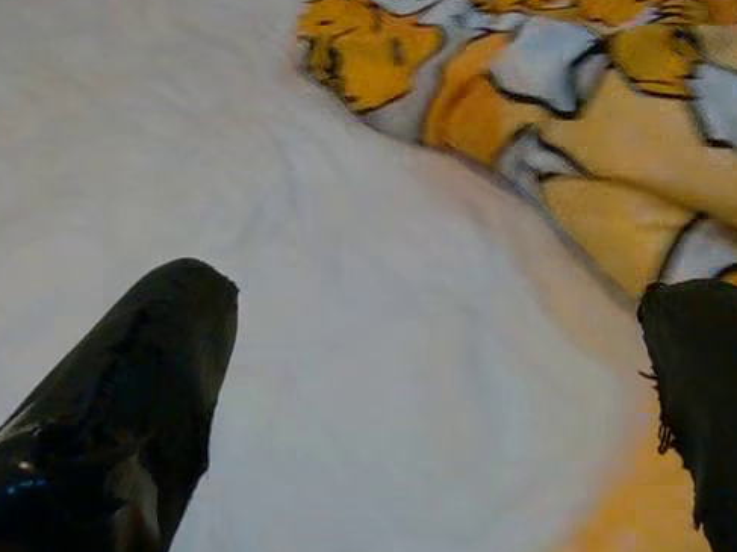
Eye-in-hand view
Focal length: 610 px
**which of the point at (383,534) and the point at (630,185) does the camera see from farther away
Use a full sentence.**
Between the point at (630,185) and the point at (383,534), the one that lies farther from the camera is the point at (630,185).

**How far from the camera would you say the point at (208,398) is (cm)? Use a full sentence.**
In this image, the depth of the point at (208,398) is roughly 8.6 cm.

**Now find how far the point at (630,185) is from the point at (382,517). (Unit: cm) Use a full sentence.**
In the real scene, the point at (382,517) and the point at (630,185) are separated by 20.2 cm, point to point.

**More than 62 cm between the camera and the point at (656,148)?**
no

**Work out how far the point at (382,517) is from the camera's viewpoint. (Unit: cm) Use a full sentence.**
From the lens, the point at (382,517) is about 27.3 cm away.

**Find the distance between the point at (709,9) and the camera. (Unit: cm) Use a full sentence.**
The depth of the point at (709,9) is 52.9 cm.

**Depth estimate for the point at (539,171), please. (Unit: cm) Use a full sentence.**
From where the picture was taken, the point at (539,171) is about 35.7 cm away.

